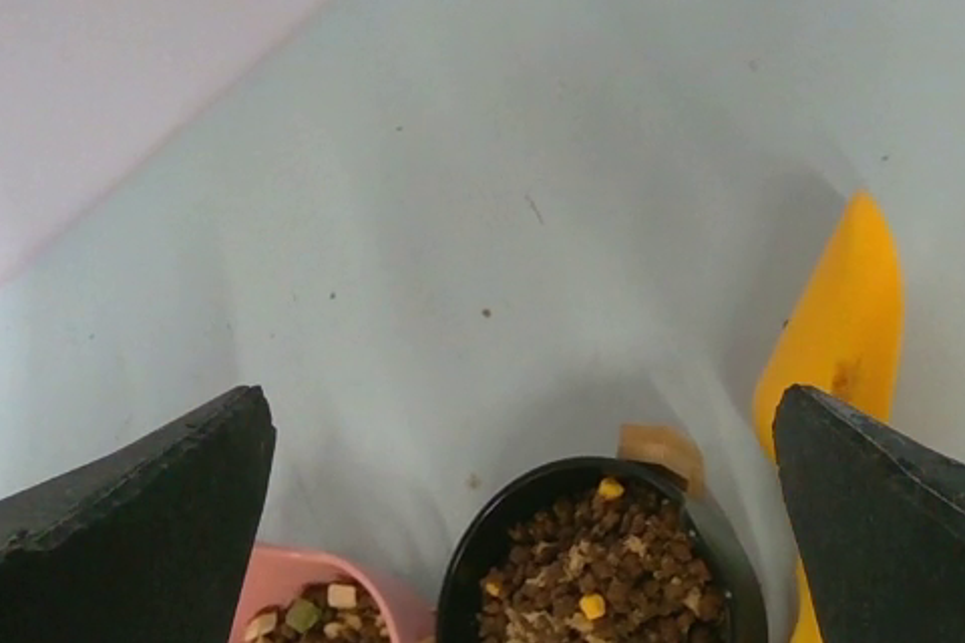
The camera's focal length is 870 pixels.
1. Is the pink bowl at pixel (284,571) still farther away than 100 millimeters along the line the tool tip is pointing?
no
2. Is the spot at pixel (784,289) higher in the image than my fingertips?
Yes.
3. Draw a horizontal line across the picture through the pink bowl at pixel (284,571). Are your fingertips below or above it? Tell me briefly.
In the picture, the fingertips are above the pink bowl at pixel (284,571).
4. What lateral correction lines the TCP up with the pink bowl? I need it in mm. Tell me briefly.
115 millimeters to the left, roughly.
